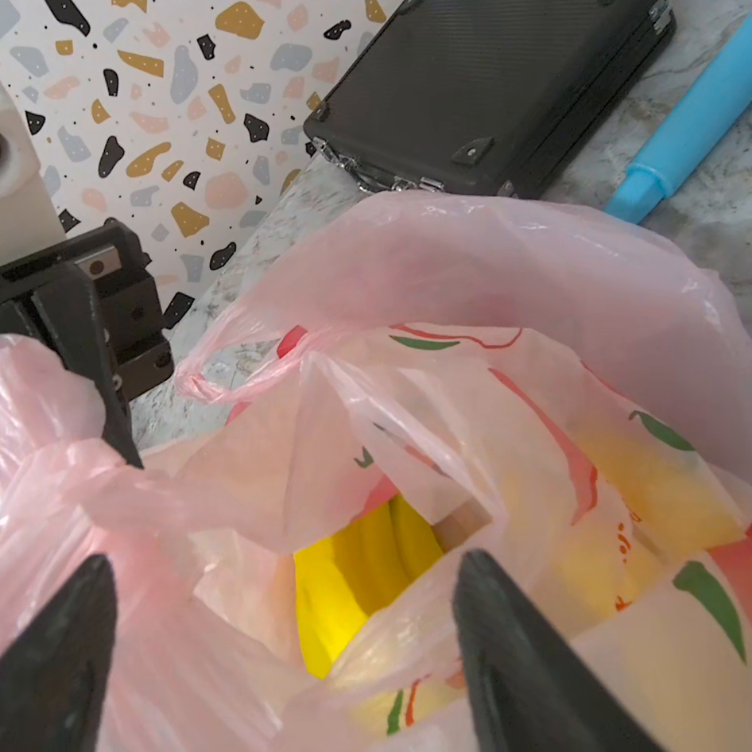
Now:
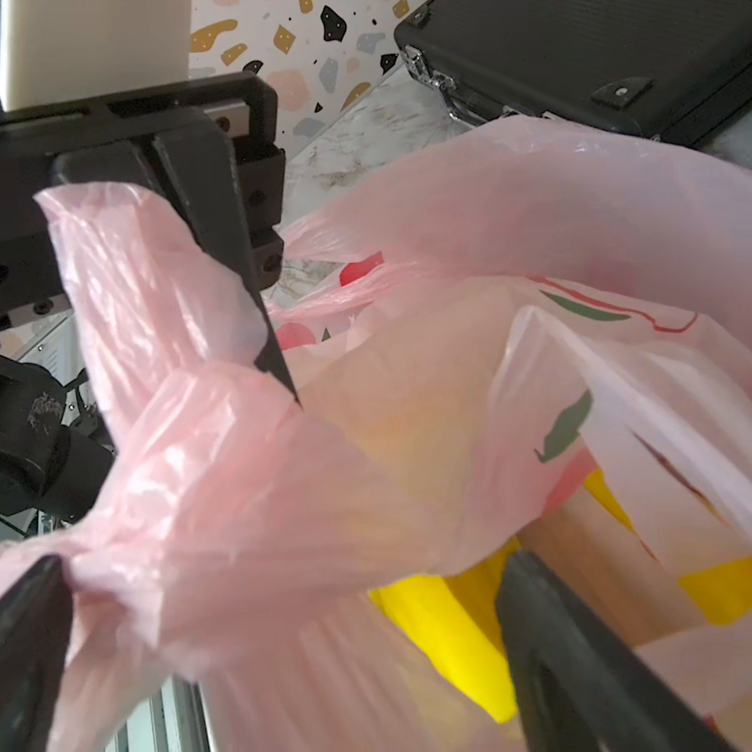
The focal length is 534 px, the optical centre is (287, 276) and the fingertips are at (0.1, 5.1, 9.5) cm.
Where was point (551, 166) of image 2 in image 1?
[409, 230]
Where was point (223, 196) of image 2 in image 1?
[84, 325]
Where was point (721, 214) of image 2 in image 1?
[542, 244]
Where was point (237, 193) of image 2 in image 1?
[95, 320]
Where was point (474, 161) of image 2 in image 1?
[350, 237]
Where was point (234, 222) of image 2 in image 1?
[92, 342]
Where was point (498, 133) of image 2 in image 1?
[363, 210]
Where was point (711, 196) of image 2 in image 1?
[530, 232]
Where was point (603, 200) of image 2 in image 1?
[459, 247]
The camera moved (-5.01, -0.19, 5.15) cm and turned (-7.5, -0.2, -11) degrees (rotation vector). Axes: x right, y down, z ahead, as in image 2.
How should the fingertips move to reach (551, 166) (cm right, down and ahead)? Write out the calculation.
Match in image 1: (409, 230)
Lens distortion: small
Without the rotation = (409, 230) rotated by (7.5, 0.2, 11) degrees = (426, 184)
Parallax in x = 426 - 551 = -125 px
Pixels from centre = 426 - 287 = 139 px
Depth = (focal length * move right - pixels from centre * move ahead) / parallax = (534 * (-5.01) - 139 * 5.15) / (-125) = (-2675.34 - 715.85) / (-125) = -3391.19 / (-125) = 27.1 cm
Right of the camera: about 13.4 cm
Down from the camera: about -5.2 cm
From the fingertips = (right, down, depth) - fingertips = (13.4, -5.2, 27.1) - (0.1, 5.1, 9.5) = (13.3, -10.3, 17.6) cm
Is that point where the fingertips would close? no
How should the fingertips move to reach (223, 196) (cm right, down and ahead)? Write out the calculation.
Match in image 1: (84, 325)
Lens distortion: small
Without the rotation = (84, 325) rotated by (7.5, 0.2, 11) degrees = (87, 216)
Parallax in x = 87 - 223 = -136 px
Pixels from centre = 87 - 287 = -200 px
Depth = (focal length * move right - pixels from centre * move ahead) / parallax = (534 * (-5.01) - (-200) * 5.15) / (-136) = (-2675.34 - (-1030)) / (-136) = -1645.34 / (-136) = 12.1 cm
Right of the camera = (x - centre x) * depth / focal length = (223 - 287) * 12.1 / 534 = -1.5 cm
Down from the camera = (y - centre y) * depth / focal length = (196 - 276) * 12.1 / 534 = -1.8 cm
From the fingertips = (right, down, depth) - fingertips = (-1.5, -1.8, 12.1) - (0.1, 5.1, 9.5) = (-1.6, -6.9, 2.6) cm
Is that point where the fingertips would close? no
